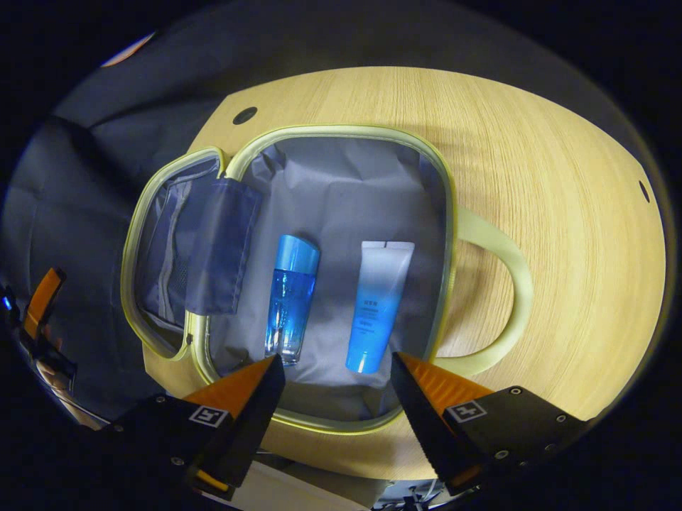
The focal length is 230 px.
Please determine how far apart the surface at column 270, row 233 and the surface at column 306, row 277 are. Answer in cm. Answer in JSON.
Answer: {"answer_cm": 7.9}
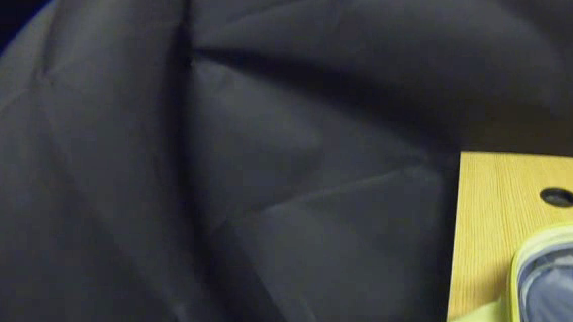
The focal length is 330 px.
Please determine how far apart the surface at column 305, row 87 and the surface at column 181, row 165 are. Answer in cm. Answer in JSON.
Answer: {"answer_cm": 23.3}
